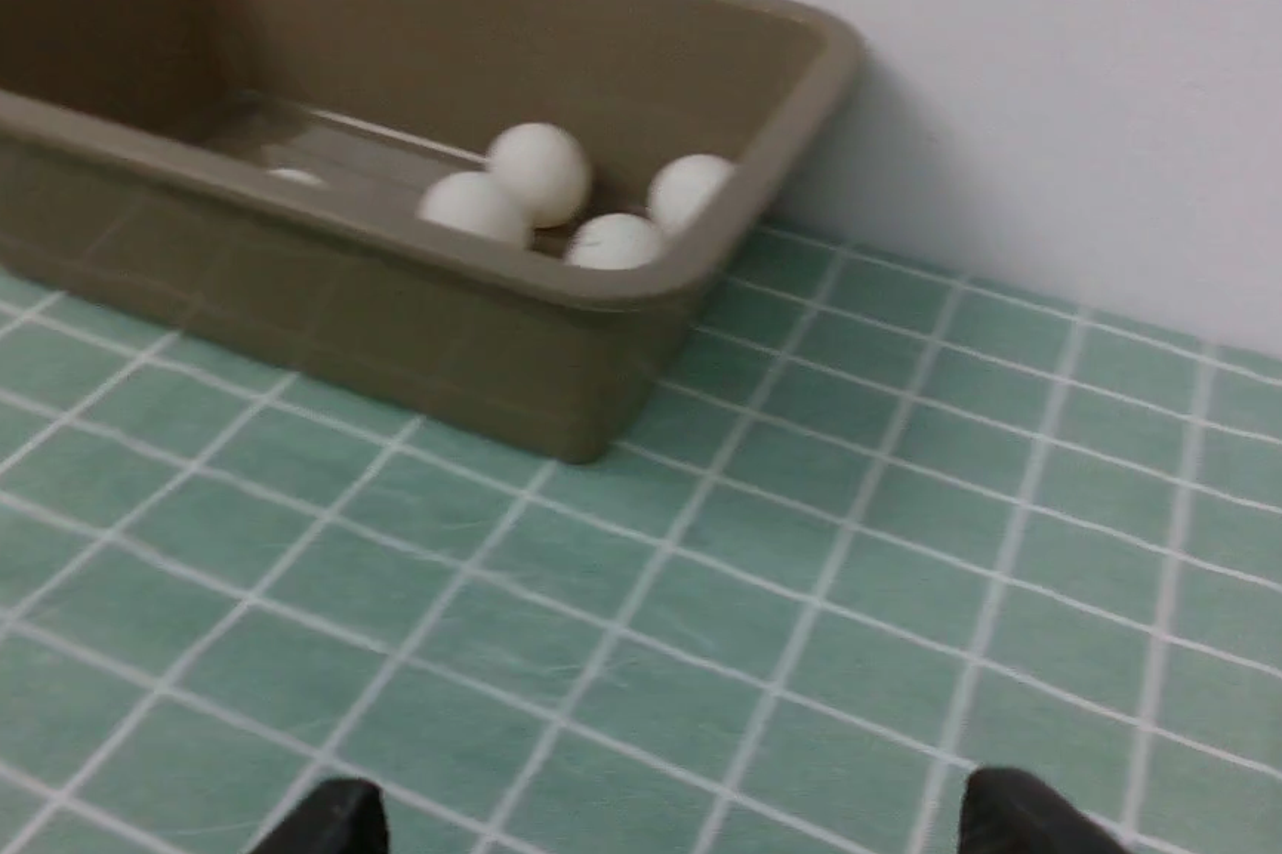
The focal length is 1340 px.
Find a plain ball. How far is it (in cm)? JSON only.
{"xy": [535, 163], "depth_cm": 52.1}
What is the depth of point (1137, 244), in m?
0.524
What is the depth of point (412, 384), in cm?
43.6
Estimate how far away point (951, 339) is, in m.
0.518
